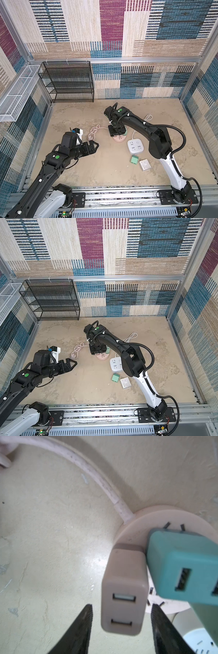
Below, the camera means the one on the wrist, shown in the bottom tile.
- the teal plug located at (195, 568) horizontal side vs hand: Right
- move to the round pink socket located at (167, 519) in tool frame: 3.6 cm to the right, 6.1 cm up and 3.0 cm forward
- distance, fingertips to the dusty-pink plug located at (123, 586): 4.2 cm
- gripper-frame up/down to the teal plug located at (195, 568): 5.2 cm up
